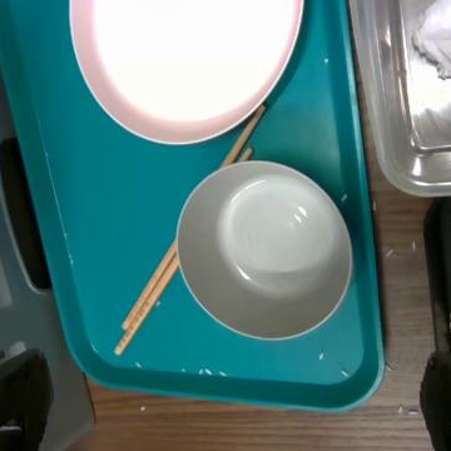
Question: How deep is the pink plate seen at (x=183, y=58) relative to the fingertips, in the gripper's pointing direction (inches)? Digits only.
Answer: 10.2

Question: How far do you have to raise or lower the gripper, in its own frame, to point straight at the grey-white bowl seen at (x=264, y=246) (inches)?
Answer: down by 2.8

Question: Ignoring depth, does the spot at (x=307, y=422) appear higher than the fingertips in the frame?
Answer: no

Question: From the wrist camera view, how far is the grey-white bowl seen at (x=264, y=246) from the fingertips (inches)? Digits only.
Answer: 8.5

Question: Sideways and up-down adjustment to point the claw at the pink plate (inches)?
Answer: left by 1.6 and up by 2.3

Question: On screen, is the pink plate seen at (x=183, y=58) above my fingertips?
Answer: yes

